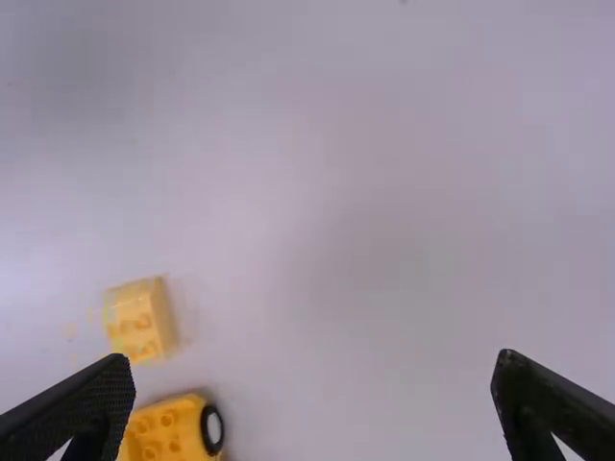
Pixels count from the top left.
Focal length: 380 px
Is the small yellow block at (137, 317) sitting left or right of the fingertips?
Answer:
Left
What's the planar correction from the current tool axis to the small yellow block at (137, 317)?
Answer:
Left: 10.1 centimetres, down: 6.7 centimetres
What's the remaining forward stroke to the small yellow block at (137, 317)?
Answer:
10.6 centimetres
